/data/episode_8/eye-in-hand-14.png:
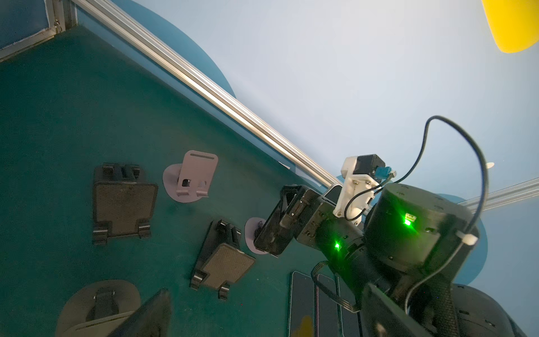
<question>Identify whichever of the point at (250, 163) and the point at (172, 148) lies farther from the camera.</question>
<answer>The point at (250, 163).</answer>
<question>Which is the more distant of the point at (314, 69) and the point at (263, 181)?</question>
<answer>The point at (263, 181).</answer>
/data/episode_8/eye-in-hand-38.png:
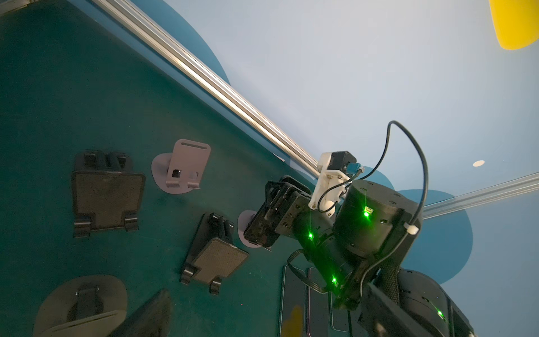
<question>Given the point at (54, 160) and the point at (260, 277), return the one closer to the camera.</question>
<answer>The point at (54, 160).</answer>
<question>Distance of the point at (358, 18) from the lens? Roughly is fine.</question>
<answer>About 34 centimeters.</answer>
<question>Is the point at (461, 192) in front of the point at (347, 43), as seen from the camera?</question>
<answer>No.</answer>
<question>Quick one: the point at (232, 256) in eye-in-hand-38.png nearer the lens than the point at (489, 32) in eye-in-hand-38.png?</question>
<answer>Yes.</answer>
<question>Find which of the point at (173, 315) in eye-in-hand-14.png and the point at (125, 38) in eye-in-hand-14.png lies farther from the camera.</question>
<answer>The point at (125, 38) in eye-in-hand-14.png.</answer>
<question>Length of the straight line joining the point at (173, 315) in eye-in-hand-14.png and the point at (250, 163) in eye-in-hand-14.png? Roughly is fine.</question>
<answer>About 36 centimeters.</answer>
